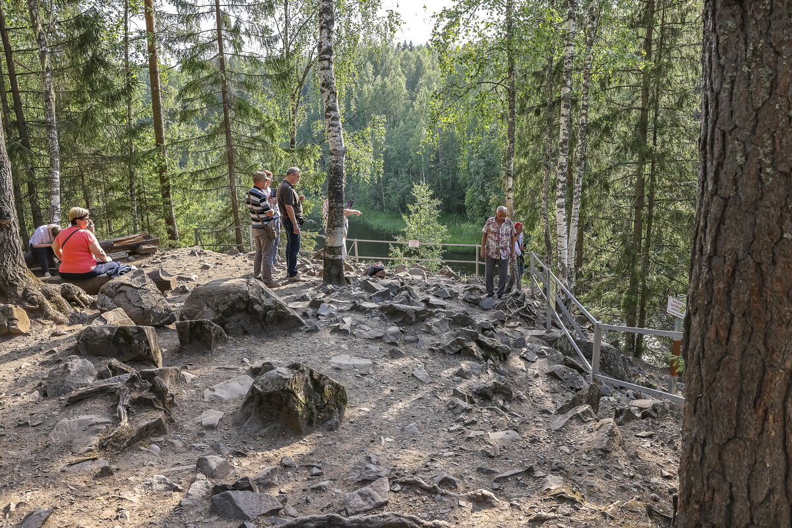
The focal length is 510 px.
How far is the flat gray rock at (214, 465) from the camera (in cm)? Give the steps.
Edge pixels: (196, 465), (232, 469)
True size ≈ 25.0 cm
Size in the image = √((232 - 196)² + (469 - 465)²) = 36 px
Depth = focal length × true size / size in the image = 510 × 25.0 / 36 = 354.2 cm
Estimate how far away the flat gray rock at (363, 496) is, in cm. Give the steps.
Edge pixels: (344, 506), (389, 488)
True size ≈ 29.6 cm
Size in the image = √((389 - 344)² + (506 - 488)²) = 48 px
Depth = focal length × true size / size in the image = 510 × 29.6 / 48 = 314.5 cm
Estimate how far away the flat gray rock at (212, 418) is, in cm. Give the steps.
Edge pixels: (200, 415), (223, 415)
True size ≈ 18.6 cm
Size in the image = 223 - 200 = 23 px
Depth = focal length × true size / size in the image = 510 × 18.6 / 23 = 412.4 cm
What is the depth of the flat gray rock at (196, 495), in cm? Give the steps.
Edge pixels: (206, 480), (183, 507)
True size ≈ 21.9 cm
Size in the image = √((206 - 183)² + (507 - 480)²) = 35 px
Depth = focal length × true size / size in the image = 510 × 21.9 / 35 = 319.1 cm
